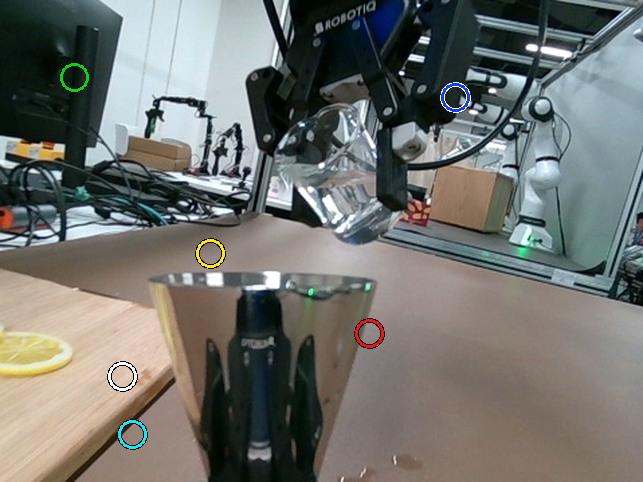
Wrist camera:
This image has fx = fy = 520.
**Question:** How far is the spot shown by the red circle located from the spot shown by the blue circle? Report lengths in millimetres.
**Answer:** The real-world distance between the spot shown by the red circle and the spot shown by the blue circle is approximately 336 mm.

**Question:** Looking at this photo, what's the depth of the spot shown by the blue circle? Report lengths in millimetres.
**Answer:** Looking through the camera, the spot shown by the blue circle is about 302 mm away.

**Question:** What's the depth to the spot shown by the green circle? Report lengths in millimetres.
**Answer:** The estimated depth of the spot shown by the green circle from the camera is 984 mm.

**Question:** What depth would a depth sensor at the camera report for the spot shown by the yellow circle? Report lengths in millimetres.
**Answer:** The depth of the spot shown by the yellow circle is 820 mm.

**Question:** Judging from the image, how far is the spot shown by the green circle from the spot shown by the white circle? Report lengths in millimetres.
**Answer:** The spot shown by the green circle and the spot shown by the white circle are 848 mm apart.

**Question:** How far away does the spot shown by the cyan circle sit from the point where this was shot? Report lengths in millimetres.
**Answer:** The picture puts the spot shown by the cyan circle at a depth of 285 mm.

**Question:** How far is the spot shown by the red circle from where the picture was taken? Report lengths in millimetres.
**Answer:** Seen from the camera, the spot shown by the red circle lies at a depth of 581 mm.

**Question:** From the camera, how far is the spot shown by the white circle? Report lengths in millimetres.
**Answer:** From the lens, the spot shown by the white circle is about 317 mm away.

